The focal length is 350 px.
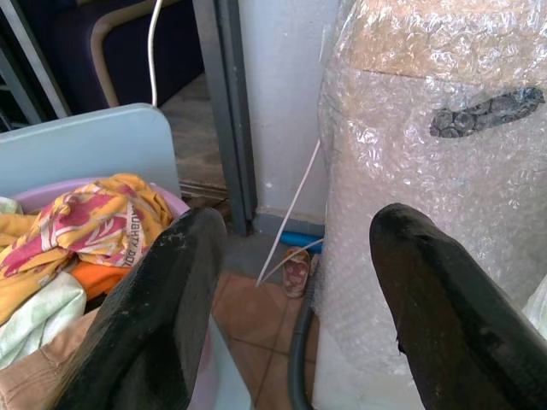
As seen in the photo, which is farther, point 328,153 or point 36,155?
point 36,155

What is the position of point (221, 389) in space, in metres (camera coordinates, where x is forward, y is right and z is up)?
(0.546, -0.087, -0.294)

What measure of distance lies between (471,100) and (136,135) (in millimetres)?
442

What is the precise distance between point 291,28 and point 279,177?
391mm

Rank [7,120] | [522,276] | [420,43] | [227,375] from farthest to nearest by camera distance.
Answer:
[7,120]
[227,375]
[522,276]
[420,43]

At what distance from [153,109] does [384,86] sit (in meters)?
0.381

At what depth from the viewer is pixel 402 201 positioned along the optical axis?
0.834 feet

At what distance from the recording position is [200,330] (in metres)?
0.077

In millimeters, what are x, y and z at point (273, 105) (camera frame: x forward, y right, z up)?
(891, -8, 251)

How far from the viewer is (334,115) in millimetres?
267

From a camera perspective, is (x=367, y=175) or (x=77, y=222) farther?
(x=77, y=222)

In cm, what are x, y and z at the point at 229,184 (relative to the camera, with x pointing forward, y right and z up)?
(100.6, -13.7, 5.6)

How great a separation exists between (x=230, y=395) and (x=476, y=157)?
1.658 feet

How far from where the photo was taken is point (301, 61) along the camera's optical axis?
0.807 meters

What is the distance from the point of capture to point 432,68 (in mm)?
205

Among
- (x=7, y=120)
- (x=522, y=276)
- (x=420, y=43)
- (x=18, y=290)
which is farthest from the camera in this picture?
(x=7, y=120)

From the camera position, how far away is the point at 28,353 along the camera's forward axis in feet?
0.863

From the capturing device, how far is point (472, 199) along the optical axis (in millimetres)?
232

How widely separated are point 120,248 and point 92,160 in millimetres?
212

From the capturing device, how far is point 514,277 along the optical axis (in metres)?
0.244

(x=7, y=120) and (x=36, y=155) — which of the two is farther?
(x=7, y=120)

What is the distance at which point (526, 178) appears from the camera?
21.4 cm

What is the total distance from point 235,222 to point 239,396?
23.49 inches
